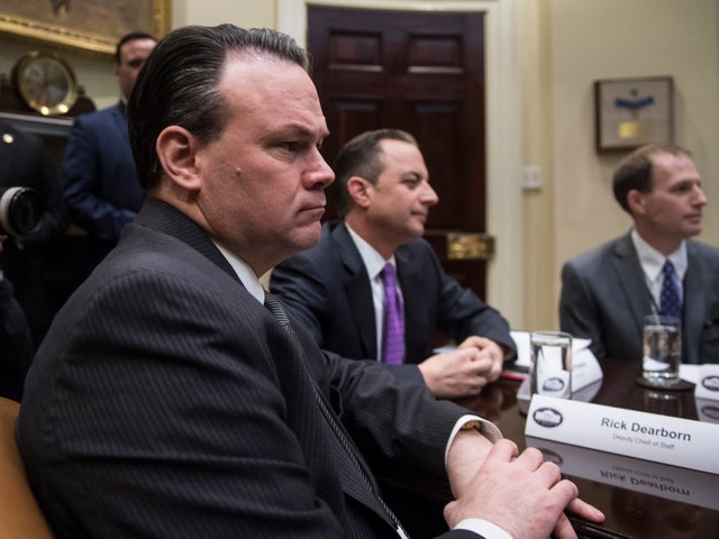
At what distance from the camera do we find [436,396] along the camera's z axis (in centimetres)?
151

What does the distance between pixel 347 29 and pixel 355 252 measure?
217 centimetres

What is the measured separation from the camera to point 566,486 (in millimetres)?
876

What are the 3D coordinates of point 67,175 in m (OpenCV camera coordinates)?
(-1.16, -0.37, 2.56)

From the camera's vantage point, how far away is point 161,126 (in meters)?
0.95

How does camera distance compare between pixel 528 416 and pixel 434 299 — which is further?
pixel 434 299

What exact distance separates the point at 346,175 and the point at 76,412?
64.7 inches

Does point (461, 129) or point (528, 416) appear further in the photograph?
point (461, 129)

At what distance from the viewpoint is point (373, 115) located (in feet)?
12.6

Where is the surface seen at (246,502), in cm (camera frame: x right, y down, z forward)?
(-11, 24, 66)

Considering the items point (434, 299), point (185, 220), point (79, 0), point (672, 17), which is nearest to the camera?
point (185, 220)

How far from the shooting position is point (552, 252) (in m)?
3.89

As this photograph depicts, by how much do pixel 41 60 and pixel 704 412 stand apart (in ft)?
9.12

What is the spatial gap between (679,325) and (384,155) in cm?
105

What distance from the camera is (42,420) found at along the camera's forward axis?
2.27ft

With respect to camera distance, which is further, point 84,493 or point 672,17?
point 672,17

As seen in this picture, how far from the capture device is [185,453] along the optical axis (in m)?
0.65

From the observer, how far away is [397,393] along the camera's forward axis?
1247mm

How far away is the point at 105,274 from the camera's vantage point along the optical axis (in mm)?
729

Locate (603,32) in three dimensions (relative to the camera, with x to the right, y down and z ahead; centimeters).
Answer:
(139, -135, 367)

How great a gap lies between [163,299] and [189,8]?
9.66ft

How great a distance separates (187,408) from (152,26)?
291cm

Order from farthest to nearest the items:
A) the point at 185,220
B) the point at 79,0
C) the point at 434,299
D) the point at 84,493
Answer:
the point at 79,0 > the point at 434,299 > the point at 185,220 > the point at 84,493
